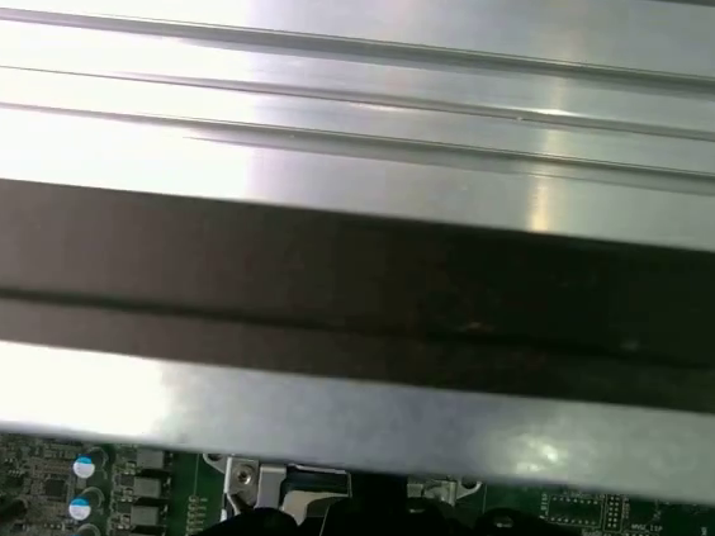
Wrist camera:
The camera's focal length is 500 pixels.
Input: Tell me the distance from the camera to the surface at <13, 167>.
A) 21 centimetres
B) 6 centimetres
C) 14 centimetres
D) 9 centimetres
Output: A
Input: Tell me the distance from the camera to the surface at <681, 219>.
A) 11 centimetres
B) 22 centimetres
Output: B
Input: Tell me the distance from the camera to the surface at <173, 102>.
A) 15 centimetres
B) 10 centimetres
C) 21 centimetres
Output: C
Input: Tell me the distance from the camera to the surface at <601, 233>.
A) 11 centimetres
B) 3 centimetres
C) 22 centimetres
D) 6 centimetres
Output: C
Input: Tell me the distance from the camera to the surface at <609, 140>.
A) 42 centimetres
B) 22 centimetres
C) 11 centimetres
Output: B
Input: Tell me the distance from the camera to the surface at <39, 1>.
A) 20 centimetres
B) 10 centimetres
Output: A
